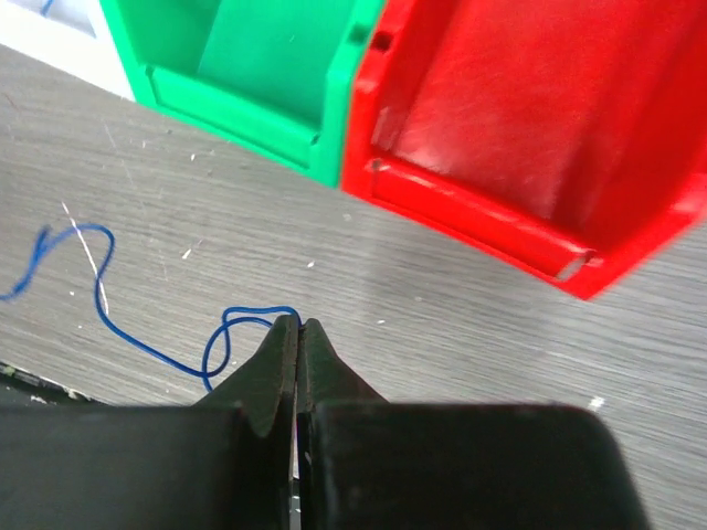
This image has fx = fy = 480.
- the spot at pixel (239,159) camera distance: 10.5 in
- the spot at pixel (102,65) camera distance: 9.2 in
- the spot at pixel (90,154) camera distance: 11.3 in
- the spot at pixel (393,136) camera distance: 9.2 in
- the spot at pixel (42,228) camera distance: 11.8 in
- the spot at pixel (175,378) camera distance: 11.4 in
